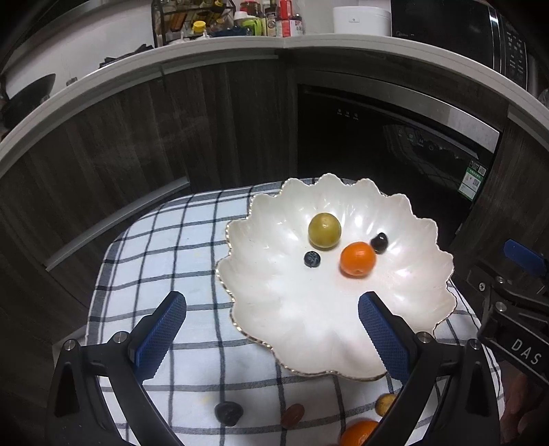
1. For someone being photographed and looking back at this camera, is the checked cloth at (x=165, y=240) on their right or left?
Right.
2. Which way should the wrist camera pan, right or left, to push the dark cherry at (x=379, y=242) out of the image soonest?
Left.
